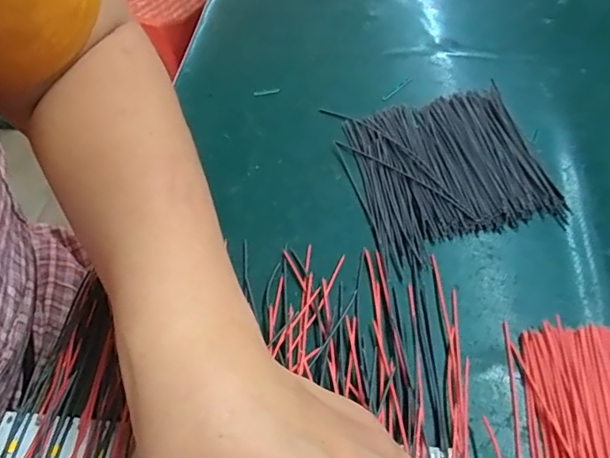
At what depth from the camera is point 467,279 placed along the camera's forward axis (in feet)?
0.969

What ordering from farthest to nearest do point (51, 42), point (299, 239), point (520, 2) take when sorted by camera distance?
point (520, 2)
point (299, 239)
point (51, 42)

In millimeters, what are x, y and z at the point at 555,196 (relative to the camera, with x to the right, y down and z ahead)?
(162, -21, 328)

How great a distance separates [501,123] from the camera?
375mm

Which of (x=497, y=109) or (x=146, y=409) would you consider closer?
(x=146, y=409)

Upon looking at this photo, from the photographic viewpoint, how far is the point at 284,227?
0.317 metres

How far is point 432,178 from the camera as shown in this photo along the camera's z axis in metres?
0.338

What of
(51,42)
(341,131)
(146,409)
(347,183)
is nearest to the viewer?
(146,409)

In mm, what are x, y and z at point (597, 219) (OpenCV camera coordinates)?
(185, -6, 321)

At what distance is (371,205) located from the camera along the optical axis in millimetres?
328

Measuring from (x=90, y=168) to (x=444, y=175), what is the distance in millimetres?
221

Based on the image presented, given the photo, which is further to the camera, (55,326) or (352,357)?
(55,326)

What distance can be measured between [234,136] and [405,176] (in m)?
0.128

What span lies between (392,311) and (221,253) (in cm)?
10.9

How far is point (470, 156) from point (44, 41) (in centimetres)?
26.1

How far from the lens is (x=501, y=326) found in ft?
0.900

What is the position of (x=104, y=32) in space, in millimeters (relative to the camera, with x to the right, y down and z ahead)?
(-108, -106, 274)

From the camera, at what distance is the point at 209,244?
0.714ft

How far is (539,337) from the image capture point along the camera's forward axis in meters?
0.264

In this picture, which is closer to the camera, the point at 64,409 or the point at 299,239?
the point at 64,409

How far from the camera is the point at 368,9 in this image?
505mm

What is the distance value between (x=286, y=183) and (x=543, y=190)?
167 millimetres

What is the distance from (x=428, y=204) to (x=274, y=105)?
154 millimetres
